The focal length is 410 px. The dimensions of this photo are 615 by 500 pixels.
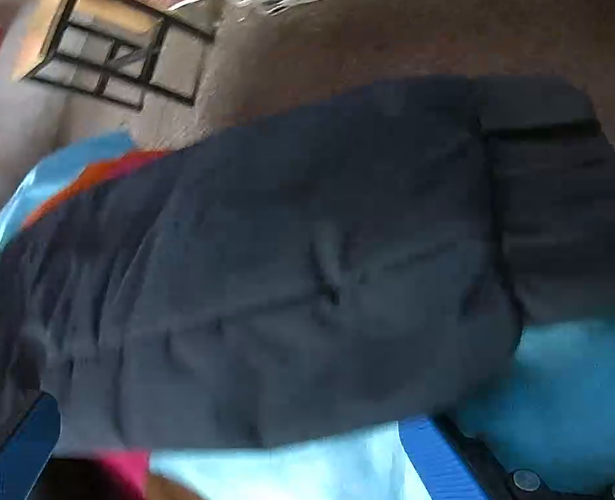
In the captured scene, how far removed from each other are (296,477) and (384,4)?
791mm

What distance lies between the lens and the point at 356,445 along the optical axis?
0.416ft

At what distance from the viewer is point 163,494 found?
0.190 meters

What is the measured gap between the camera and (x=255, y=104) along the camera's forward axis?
85.1 cm

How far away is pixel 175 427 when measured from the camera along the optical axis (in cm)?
13.1

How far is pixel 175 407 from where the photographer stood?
13.1cm

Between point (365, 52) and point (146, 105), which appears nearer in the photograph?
point (365, 52)

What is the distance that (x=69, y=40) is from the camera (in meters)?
1.487

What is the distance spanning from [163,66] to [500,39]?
38.00 inches

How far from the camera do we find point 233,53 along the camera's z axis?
90.9 cm

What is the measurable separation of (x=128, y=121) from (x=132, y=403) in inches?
50.08

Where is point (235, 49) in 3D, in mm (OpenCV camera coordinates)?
(-159, -502, 908)

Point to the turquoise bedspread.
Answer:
(596,399)

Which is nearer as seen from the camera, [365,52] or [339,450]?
[339,450]

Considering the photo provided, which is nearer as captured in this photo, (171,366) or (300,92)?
(171,366)

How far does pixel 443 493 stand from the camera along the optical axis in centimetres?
8.2

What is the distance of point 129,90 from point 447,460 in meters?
1.413

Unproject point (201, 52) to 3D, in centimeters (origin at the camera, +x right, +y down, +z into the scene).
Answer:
(-26.6, -55.0, 98.8)
